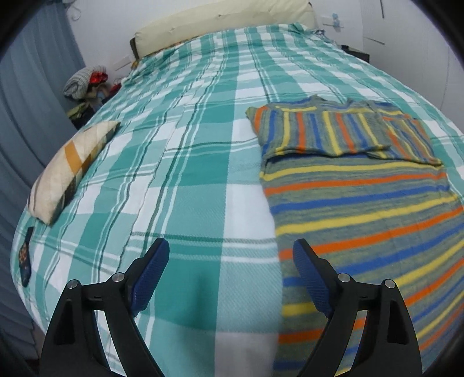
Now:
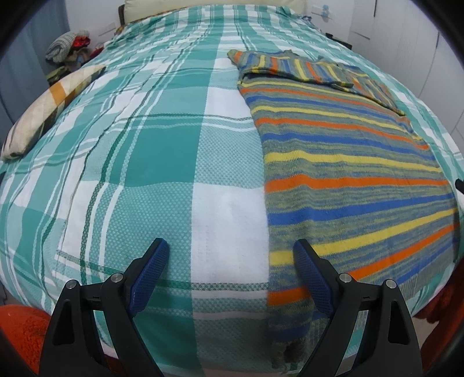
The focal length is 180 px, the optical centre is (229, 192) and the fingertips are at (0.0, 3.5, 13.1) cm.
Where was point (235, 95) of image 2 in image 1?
[258, 196]
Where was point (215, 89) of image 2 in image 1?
[235, 188]
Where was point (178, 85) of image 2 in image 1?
[193, 179]
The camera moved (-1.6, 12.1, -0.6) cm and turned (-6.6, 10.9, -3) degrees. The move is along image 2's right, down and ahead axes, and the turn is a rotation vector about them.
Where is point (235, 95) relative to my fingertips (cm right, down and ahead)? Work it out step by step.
Match in image 1: (258, 196)
Lens distortion: too large to triangulate
Depth by eye ≈ 22.4 cm
Right of the camera ≈ 0.9 cm
Down from the camera ≈ -13.3 cm
Offset = (right, down, depth) - fingertips = (0.9, -13.3, 22.4) - (0.0, 3.5, 13.1) = (0.9, -16.8, 9.3) cm
Between the fingers? no
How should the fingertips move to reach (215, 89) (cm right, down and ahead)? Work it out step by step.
Match in image 1: (235, 188)
Lens distortion: too large to triangulate
Depth by eye ≈ 23.5 cm
Right of the camera ≈ -1.9 cm
Down from the camera ≈ -15.2 cm
Offset = (right, down, depth) - fingertips = (-1.9, -15.2, 23.5) - (0.0, 3.5, 13.1) = (-1.9, -18.7, 10.4) cm
Between the fingers? no
